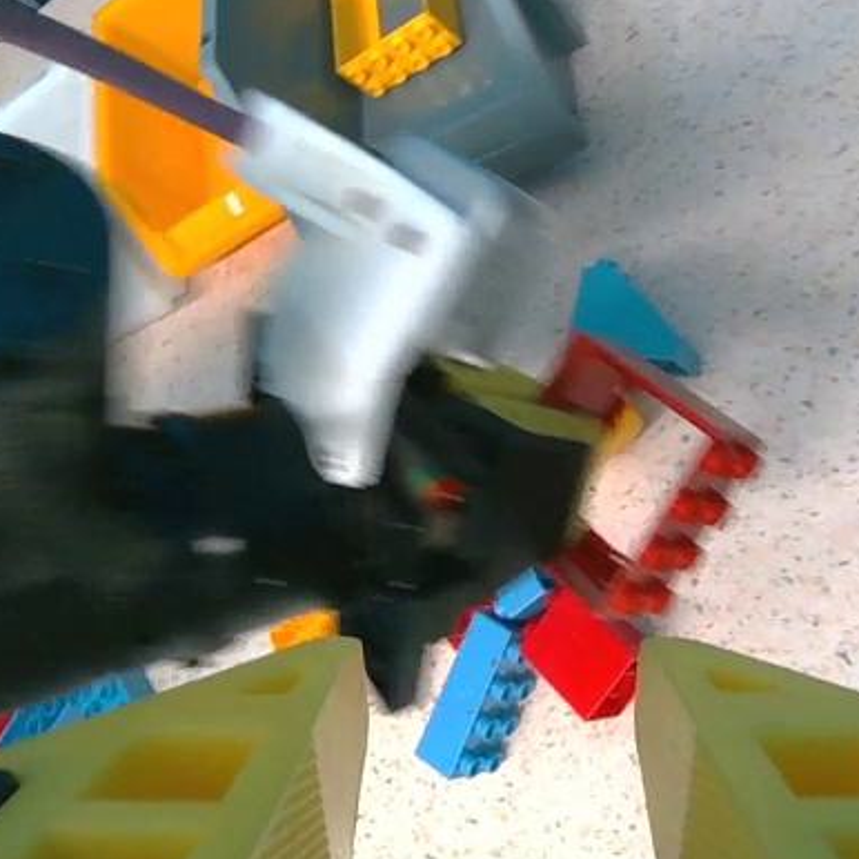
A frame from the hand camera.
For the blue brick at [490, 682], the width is 0.035 m.
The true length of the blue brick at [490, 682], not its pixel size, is 0.064 m.
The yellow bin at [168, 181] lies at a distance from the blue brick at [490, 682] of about 0.366 m.
